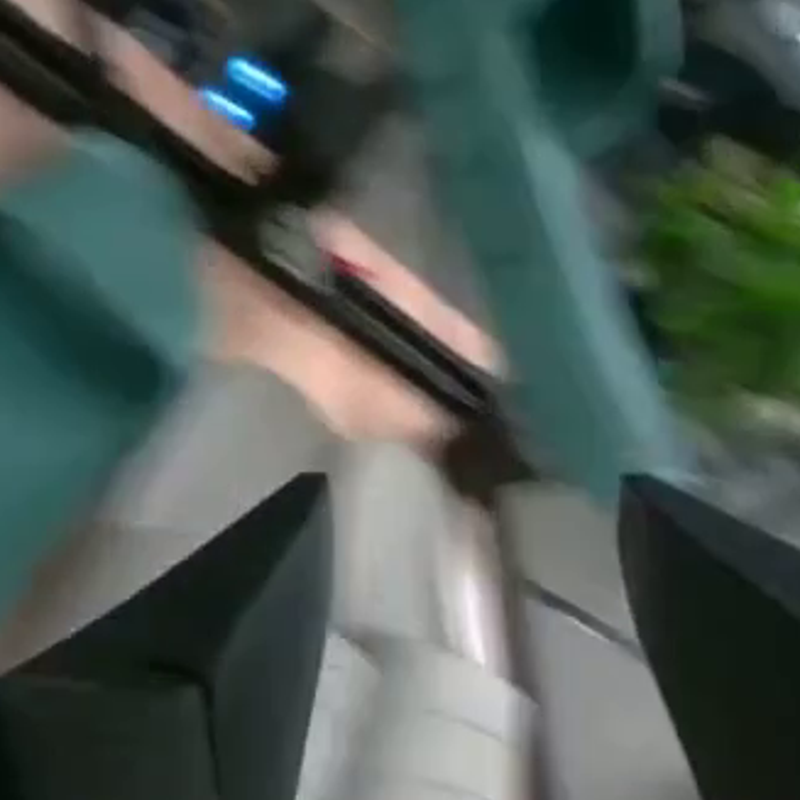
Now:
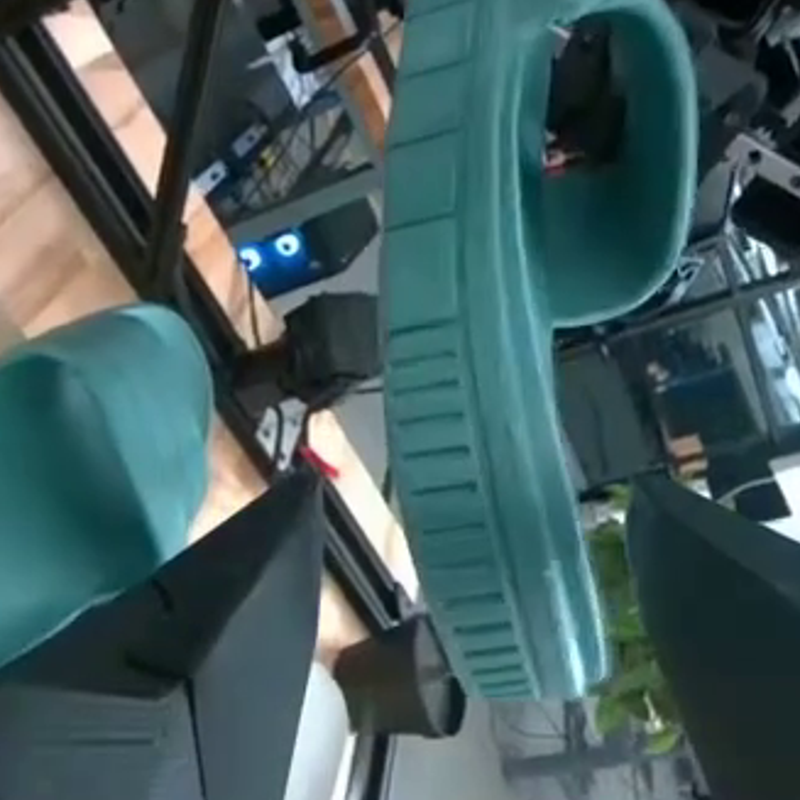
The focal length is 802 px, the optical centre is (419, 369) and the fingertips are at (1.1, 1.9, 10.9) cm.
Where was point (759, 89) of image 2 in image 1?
out of view
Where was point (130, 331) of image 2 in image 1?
[84, 170]
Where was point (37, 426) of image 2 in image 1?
[7, 286]
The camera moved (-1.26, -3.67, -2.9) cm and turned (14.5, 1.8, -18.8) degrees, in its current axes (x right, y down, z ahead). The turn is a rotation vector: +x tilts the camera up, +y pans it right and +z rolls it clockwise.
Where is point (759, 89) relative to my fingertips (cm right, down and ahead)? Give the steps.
Same point in image 1: out of view, so can't triangulate
Depth: about 28.1 cm
Right of the camera = (x - centre x) * depth / focal length = (759 - 419) * 28.1 / 802 = 11.9 cm
Down from the camera = (y - centre y) * depth / focal length = (89 - 369) * 28.1 / 802 = -9.8 cm
From the fingertips = (right, down, depth) - fingertips = (11.9, -9.8, 28.1) - (1.1, 1.9, 10.9) = (10.8, -11.7, 17.2) cm
Between the fingers? no
